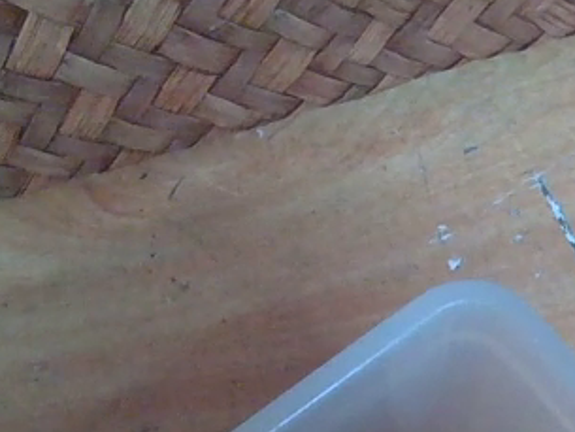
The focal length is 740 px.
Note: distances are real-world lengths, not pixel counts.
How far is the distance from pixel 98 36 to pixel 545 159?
0.098m

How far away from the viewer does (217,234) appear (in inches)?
6.69

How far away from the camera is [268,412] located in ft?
0.487

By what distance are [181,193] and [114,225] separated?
1.7cm

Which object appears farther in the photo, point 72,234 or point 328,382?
point 72,234

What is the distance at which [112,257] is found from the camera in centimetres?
17.1

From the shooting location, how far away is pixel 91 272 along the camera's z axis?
169 mm

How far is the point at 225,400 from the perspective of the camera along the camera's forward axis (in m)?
0.151

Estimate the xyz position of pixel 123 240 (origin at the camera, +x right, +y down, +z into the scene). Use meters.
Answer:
(-0.036, 0.006, 0.172)

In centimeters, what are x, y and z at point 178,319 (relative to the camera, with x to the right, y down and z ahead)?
(-2.3, 2.2, 16.1)

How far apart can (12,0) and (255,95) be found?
49 mm

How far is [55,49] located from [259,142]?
53mm

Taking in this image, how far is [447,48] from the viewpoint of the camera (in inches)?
6.46

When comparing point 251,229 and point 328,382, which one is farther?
point 251,229

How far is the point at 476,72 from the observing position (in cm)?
18.4

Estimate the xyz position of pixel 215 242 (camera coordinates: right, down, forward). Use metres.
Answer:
(-0.015, 0.006, 0.169)

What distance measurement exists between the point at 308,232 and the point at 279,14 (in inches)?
1.85

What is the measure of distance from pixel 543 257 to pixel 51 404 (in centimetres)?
10.8

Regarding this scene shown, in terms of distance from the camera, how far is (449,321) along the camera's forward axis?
0.500 ft

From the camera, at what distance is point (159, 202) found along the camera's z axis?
176mm

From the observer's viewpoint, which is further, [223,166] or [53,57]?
[223,166]
